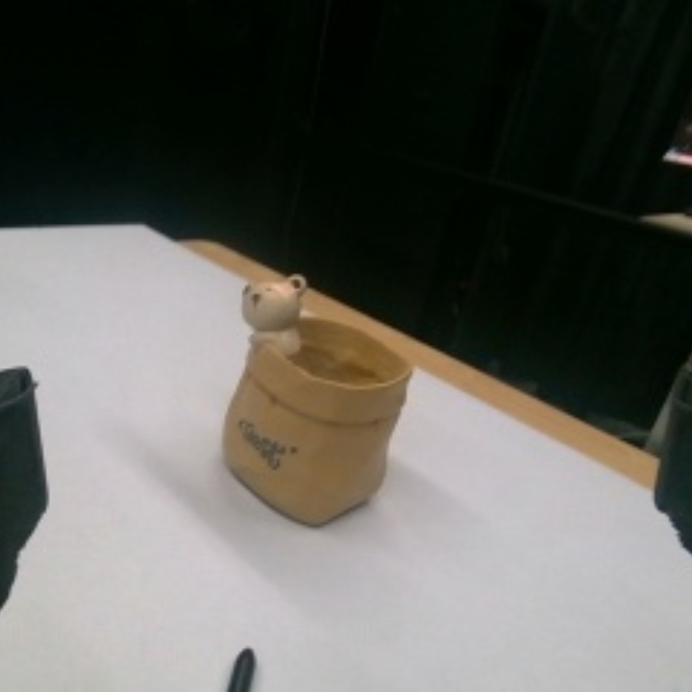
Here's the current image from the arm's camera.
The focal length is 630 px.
Prompt: Teleop here, how wide is the pen holder at (x=318, y=425) so I can set the jaws?
A: 22 cm
B: 5 cm
C: 13 cm
D: 8 cm
Response: D

